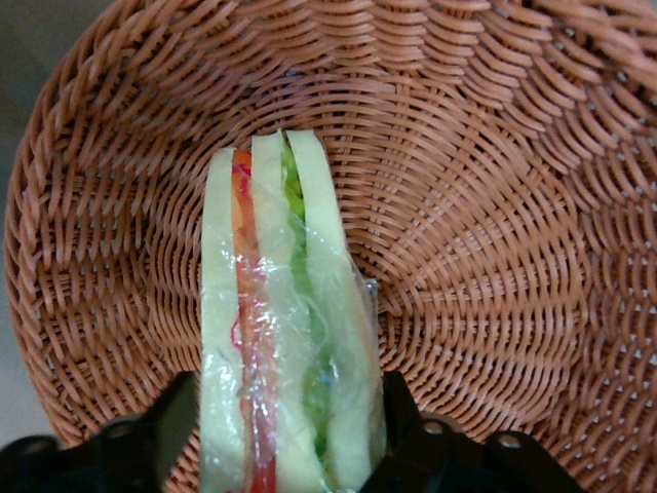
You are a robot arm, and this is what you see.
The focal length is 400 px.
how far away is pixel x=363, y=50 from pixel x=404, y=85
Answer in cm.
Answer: 2.1 centimeters
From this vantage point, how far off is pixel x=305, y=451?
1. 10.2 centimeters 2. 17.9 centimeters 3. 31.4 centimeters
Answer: 1
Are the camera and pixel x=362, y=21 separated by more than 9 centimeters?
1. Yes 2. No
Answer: 1
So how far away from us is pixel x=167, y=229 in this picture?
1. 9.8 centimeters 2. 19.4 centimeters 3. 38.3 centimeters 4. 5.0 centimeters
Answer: 2
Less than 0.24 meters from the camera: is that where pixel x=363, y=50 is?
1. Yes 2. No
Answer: 1
